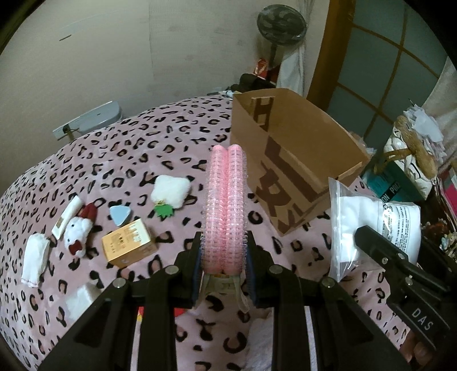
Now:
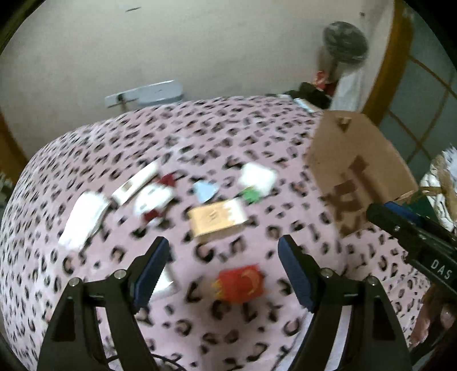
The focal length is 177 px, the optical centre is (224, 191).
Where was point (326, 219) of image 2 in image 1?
[257, 217]
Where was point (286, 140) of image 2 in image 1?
[208, 139]
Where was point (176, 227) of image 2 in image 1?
[99, 255]
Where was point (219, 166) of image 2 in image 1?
[137, 183]
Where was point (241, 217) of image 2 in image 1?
[147, 236]
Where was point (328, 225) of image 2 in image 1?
[258, 225]
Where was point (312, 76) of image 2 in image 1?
[252, 66]
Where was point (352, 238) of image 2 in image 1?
[297, 233]
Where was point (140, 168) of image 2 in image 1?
[69, 202]
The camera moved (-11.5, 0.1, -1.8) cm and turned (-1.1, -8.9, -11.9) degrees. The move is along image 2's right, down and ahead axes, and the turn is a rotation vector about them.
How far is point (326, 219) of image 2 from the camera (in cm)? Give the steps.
Same point in image 1: (257, 217)
Lens distortion: too large to triangulate
Depth by eye ≈ 32.1 cm
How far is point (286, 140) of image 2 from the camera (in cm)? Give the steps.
Same point in image 1: (208, 139)
Lens distortion: too large to triangulate
Depth by eye ≈ 45.7 cm
